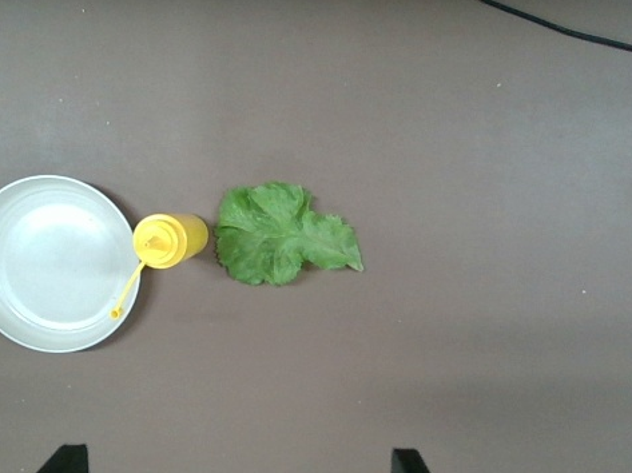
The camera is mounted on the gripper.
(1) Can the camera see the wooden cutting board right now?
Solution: No
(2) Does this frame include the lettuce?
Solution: Yes
